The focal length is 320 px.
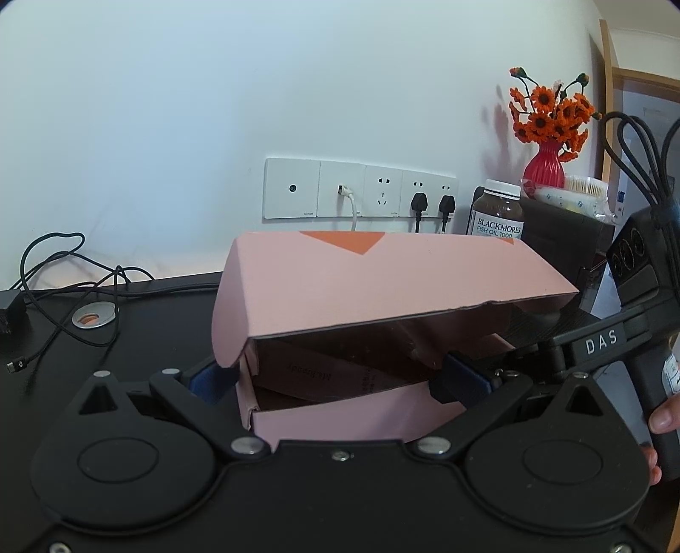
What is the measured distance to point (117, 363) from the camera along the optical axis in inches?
8.33

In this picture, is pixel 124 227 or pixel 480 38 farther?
pixel 480 38

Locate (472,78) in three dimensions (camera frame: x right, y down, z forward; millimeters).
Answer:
(301, -451, 574)

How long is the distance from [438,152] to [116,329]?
0.617m

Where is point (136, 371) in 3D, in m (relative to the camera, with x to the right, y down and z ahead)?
(-0.164, 0.076, 0.210)

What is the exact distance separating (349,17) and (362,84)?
12.7 centimetres

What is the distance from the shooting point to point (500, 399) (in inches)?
3.01

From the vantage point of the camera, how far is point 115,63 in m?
0.259

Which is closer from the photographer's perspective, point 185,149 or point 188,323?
point 188,323

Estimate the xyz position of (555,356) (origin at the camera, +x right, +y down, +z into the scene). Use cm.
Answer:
(7.9, 2.9, 9.5)

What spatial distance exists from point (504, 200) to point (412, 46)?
1.105 ft

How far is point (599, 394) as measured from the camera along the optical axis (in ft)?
0.216

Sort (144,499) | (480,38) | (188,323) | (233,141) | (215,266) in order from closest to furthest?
(144,499)
(188,323)
(233,141)
(215,266)
(480,38)

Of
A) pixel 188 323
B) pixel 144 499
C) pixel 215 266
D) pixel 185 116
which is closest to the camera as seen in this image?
pixel 144 499

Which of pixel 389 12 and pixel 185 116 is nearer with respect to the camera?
pixel 185 116

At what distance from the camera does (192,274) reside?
418 mm

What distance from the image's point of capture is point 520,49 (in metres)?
0.629

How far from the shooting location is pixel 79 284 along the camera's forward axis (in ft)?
0.935

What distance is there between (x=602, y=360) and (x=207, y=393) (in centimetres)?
15.1

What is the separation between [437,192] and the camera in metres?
0.612

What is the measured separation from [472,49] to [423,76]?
19.9 centimetres

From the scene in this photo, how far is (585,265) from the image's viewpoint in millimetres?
437

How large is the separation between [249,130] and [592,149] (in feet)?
5.112
